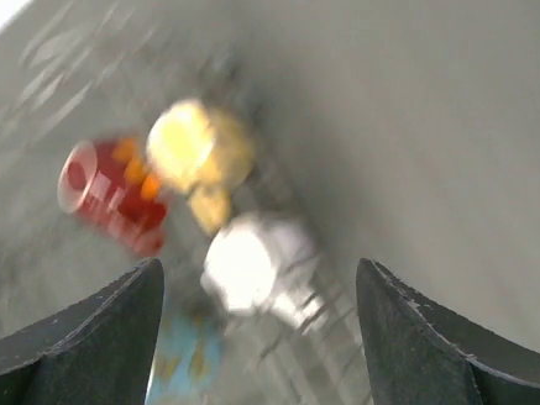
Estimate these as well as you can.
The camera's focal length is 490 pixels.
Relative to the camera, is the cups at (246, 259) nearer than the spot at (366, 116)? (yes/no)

yes

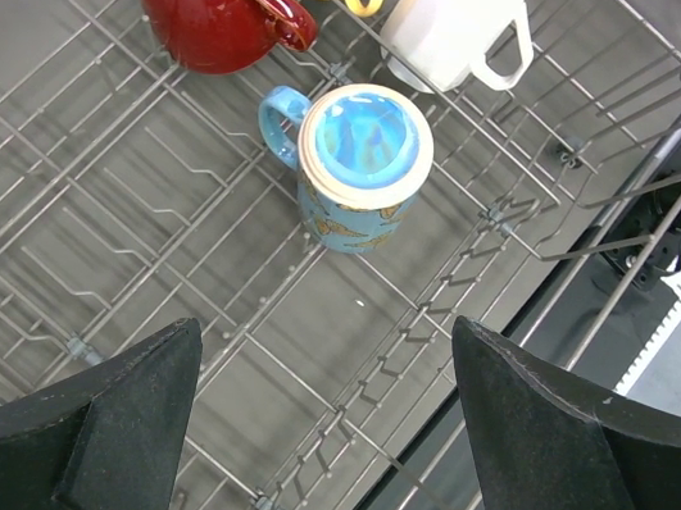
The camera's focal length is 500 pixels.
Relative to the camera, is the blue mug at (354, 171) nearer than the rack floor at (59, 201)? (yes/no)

yes

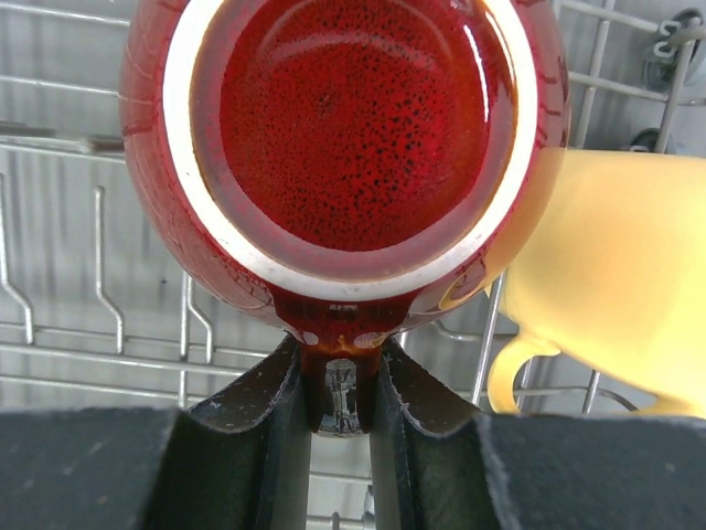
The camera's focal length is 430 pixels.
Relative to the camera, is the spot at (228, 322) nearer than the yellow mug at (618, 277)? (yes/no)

no

